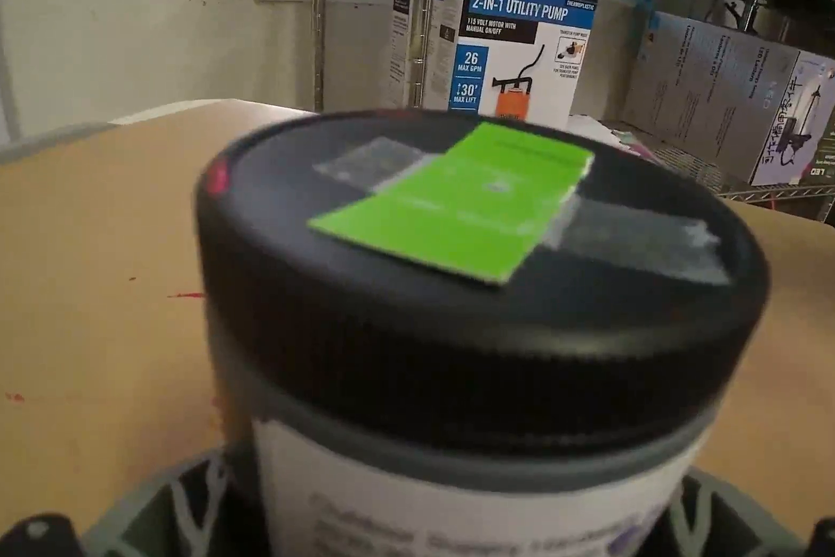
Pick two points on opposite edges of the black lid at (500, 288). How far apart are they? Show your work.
Physical span ≈ 5.9 cm
Edge pixels: (198, 233), (750, 334)
Span in the image = √((750 - 198)² + (334 - 233)²) = 561 px
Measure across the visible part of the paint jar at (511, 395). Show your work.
Physical span ≈ 5.3 cm
Edge pixels: (251, 424), (733, 371)
Span in the image = √((733 - 251)² + (424 - 371)²) = 485 px
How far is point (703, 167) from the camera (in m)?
1.096
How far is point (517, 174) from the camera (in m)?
0.071
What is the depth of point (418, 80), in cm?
57.6
